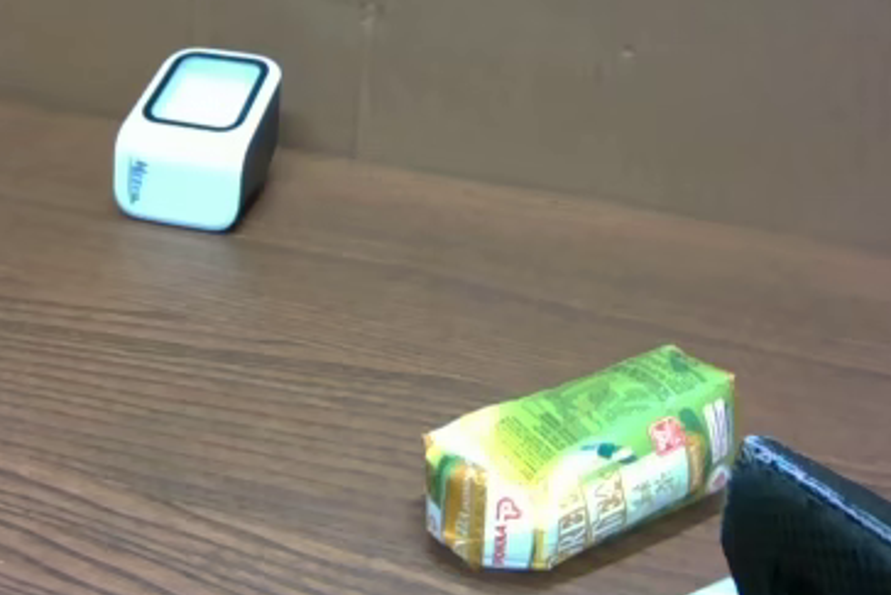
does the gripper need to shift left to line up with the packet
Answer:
no
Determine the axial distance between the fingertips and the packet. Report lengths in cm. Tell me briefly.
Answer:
15.6 centimetres ahead.
